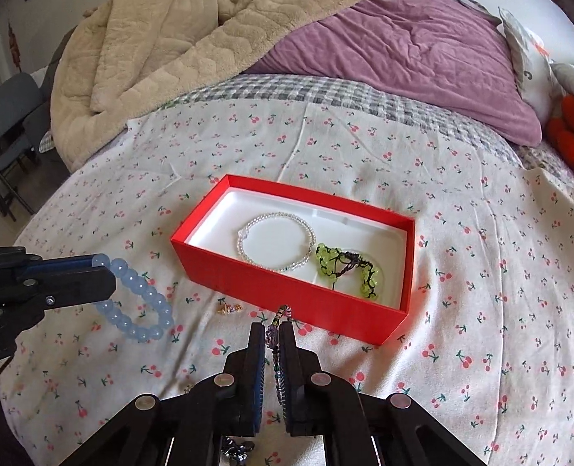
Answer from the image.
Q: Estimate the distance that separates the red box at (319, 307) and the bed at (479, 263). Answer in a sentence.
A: The segment joining the red box at (319, 307) and the bed at (479, 263) has a length of 198 millimetres.
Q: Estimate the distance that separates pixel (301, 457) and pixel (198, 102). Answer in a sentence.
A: The segment joining pixel (301, 457) and pixel (198, 102) has a length of 534 millimetres.
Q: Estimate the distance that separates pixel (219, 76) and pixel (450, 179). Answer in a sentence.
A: The segment joining pixel (219, 76) and pixel (450, 179) has a length of 521 millimetres.
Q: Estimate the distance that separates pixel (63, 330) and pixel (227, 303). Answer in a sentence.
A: The segment joining pixel (63, 330) and pixel (227, 303) has a length of 193 millimetres.
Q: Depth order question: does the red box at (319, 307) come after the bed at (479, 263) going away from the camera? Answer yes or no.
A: No
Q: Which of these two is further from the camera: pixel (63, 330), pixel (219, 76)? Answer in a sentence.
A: Looking at pixel (63, 330) and pixel (219, 76), the one further back is pixel (219, 76).
